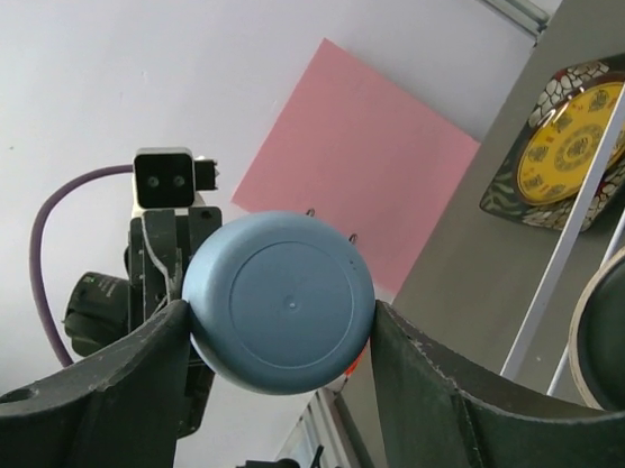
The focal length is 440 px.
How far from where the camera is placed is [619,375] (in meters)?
0.191

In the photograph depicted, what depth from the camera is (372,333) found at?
146 millimetres

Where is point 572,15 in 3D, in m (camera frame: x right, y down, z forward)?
(0.366, -0.308, 0.640)

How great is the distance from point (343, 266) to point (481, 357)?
1.304ft

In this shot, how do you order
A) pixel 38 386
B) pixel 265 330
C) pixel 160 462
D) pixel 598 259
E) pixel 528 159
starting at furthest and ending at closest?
pixel 528 159 → pixel 598 259 → pixel 265 330 → pixel 160 462 → pixel 38 386

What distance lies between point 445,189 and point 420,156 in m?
0.068

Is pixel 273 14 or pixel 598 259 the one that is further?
pixel 273 14

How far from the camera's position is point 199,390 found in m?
0.371

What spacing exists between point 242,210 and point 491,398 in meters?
0.674

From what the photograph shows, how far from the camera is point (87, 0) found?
648 millimetres

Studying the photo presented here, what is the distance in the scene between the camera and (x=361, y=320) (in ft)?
0.439

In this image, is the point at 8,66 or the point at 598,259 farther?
the point at 8,66

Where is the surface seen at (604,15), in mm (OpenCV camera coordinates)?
(364, -273, 570)

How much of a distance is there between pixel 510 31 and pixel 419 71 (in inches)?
6.66

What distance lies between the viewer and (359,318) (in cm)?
13.3

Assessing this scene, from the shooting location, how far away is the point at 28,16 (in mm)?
639

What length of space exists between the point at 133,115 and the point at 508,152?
0.546m

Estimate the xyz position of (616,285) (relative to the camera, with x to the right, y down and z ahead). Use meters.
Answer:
(0.144, 0.025, 0.212)

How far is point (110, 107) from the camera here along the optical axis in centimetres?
67.6

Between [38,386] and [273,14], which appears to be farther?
[273,14]

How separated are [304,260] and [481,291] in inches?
17.59

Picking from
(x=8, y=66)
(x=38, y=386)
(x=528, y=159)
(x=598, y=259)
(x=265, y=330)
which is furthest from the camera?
(x=8, y=66)

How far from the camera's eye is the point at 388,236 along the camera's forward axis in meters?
0.723
